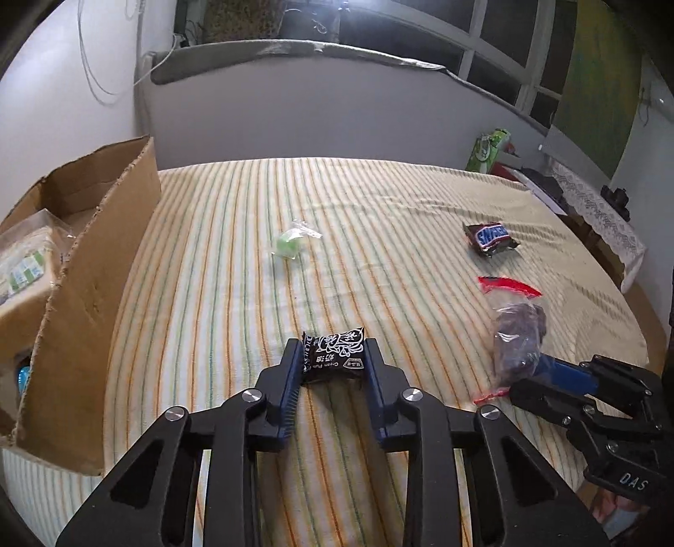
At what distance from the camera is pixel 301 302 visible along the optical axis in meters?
0.146

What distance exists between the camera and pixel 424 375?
122 mm

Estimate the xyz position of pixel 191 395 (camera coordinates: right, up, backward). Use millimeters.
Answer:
(-65, -53, -99)

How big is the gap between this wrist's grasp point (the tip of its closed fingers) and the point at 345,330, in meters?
0.013

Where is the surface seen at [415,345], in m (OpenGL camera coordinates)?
(0.046, -0.036, -0.135)

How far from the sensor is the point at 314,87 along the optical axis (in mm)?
531

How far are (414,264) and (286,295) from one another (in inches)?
3.72

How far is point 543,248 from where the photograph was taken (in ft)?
0.795

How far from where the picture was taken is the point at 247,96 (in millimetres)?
506

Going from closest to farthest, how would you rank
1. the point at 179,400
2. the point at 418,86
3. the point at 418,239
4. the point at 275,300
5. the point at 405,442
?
the point at 405,442, the point at 179,400, the point at 275,300, the point at 418,239, the point at 418,86

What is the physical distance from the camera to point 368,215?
0.716ft

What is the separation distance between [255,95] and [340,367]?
26.43 inches

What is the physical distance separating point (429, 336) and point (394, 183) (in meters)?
0.193

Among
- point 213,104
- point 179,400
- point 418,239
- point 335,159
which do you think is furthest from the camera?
point 213,104

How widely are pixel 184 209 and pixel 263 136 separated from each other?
0.529 m

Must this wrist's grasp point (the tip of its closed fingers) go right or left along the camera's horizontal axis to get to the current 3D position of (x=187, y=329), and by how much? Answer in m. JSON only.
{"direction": "left", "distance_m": 0.077}

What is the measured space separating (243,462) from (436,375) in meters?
0.107

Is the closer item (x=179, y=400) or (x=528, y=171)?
(x=179, y=400)

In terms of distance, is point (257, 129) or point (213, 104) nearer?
point (213, 104)

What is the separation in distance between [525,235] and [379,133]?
58.4 centimetres

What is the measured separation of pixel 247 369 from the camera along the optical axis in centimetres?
11.3

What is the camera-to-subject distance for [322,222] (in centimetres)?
20.1

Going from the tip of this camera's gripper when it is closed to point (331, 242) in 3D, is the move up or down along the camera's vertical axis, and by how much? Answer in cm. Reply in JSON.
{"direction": "up", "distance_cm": 6.2}

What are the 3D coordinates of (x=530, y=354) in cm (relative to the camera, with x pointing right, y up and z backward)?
(11.0, -4.1, -10.7)

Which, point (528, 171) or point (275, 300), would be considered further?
point (528, 171)

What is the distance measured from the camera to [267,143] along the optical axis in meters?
0.624

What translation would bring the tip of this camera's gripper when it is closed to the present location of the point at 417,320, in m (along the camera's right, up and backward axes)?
(0.051, 0.011, -0.016)
